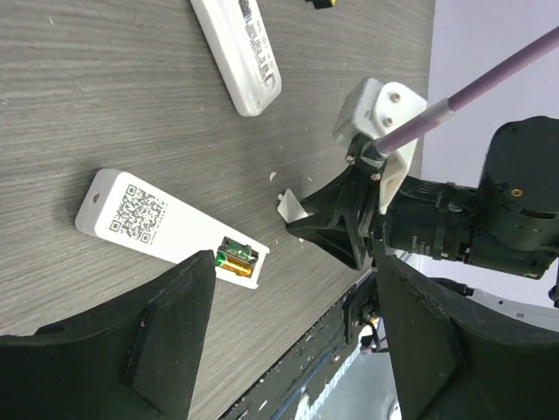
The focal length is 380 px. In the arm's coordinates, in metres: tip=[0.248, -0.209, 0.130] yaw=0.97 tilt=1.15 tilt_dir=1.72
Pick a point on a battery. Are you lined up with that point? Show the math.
Battery: at (240, 251)
Going straight down, the gripper lands at: (137, 226)
Error right in the picture ≈ 0.085 m
Error up in the picture ≈ -0.037 m
Picture right, in the arm's axes = (cos(yaw), sin(yaw)) = (cos(0.97), sin(0.97)) = (0.565, 0.825)
Picture up, in the arm's axes = (-sin(yaw), cos(yaw)) = (-0.825, 0.565)
Move = error right × picture right + error up × picture up = 0.085 × (0.565, 0.825) + (-0.037) × (-0.825, 0.565) = (0.079, 0.049) m
New position = tip + move = (0.248, -0.209) + (0.079, 0.049) = (0.327, -0.160) m
Length of the move = √(0.079² + 0.049²) = 0.093 m
Lined up (within 0.02 m)? 0.093 ≥ 0.02, so no
